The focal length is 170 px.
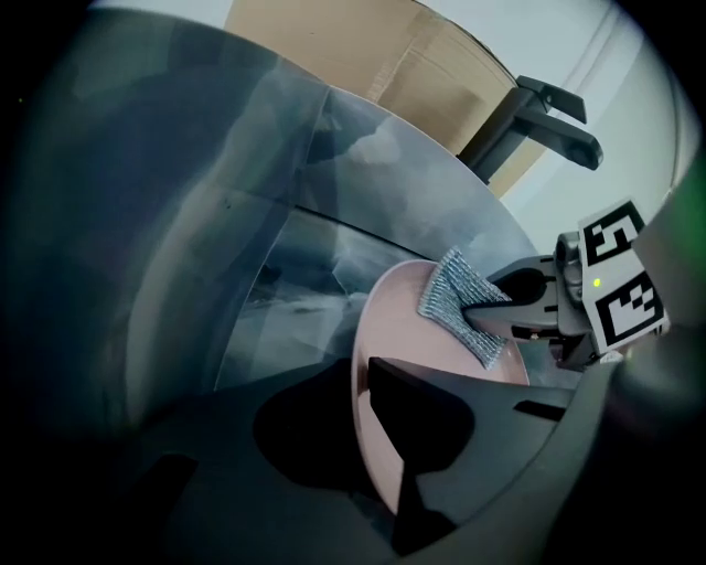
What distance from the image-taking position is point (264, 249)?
0.115 m

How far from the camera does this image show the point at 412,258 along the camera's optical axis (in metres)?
0.224

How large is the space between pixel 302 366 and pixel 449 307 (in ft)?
0.490

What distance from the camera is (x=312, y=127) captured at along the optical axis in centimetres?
10.7

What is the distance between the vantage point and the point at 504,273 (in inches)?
6.00

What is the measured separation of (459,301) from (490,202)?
0.419ft

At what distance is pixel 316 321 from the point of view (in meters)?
0.115

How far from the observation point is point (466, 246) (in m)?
0.215

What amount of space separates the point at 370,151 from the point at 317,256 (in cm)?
10.9

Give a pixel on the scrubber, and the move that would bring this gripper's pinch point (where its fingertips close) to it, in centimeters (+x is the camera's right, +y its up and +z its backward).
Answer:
[461, 297], offset (10.6, 3.4, -5.1)

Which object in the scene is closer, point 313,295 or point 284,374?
point 284,374

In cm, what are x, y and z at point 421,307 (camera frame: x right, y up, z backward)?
(6.2, -2.6, -15.0)

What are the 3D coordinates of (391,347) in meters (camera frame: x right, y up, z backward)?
(0.028, -0.054, -0.125)

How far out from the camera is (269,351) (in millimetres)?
91

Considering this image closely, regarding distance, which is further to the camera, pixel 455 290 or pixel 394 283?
pixel 455 290

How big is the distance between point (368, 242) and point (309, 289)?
105 millimetres

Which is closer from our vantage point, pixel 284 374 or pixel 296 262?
pixel 284 374

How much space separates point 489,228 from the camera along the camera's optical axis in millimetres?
187
